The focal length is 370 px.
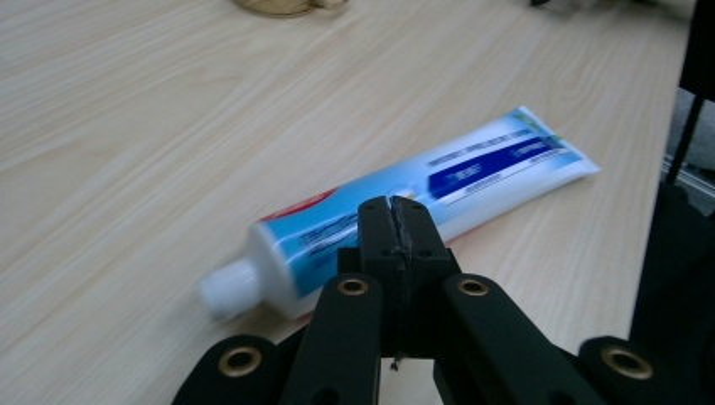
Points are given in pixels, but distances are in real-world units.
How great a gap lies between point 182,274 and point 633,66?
350mm

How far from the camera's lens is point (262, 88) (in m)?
0.214

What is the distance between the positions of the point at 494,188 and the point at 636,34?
0.276m

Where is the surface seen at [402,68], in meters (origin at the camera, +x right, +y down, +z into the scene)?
(0.030, -0.090, 0.243)

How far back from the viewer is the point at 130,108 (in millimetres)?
191

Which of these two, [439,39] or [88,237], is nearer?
[88,237]

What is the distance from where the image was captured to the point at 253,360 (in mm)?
57

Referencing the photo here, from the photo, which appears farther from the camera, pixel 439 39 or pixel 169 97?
pixel 439 39

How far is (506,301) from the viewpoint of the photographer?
0.067 metres

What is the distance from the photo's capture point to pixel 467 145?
0.176 m

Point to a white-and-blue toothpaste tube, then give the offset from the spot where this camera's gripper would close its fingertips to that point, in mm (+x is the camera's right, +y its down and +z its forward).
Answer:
[410, 179], offset (13, -17, 42)

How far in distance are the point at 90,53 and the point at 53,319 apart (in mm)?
157

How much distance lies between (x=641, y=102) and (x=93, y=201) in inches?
13.56

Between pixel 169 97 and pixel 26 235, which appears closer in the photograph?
pixel 26 235

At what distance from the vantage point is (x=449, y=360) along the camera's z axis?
0.071m

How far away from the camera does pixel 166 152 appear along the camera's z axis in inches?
7.05

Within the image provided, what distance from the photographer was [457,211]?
0.513 feet

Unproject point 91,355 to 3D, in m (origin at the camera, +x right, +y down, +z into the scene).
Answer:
(-0.094, 0.054, 0.128)
